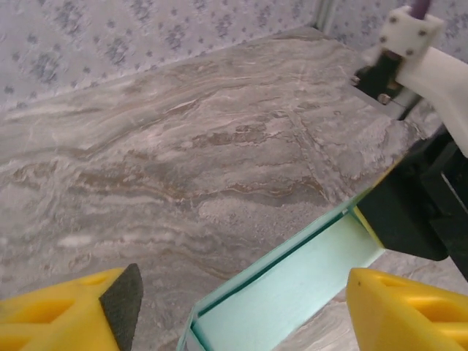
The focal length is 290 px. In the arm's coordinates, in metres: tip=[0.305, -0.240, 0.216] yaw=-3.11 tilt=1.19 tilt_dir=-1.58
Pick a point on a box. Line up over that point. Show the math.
Box: pixel (292, 281)
Spot straight below the gripper: below the image
Gap right in the image ≈ 0.043 m
Gap up in the image ≈ 0.038 m
Image right, in the arm's axes = (cos(yaw), sin(yaw)) = (cos(-3.11), sin(-3.11)) = (-1.000, -0.032)
Image up, in the arm's axes = (-sin(yaw), cos(yaw)) = (0.032, -1.000)
Move = gap right · image right + gap up · image up = 0.043 · (-1.000, -0.032) + 0.038 · (0.032, -1.000) = (-0.042, -0.039) m
Goal = tip + move = (0.305, -0.240) + (-0.042, -0.039) = (0.263, -0.279) m
Distance to move = √((-0.042)² + (-0.039)²) = 0.057 m
Lined up to begin with (within 0.02 m)? 0.057 ≥ 0.02, so no
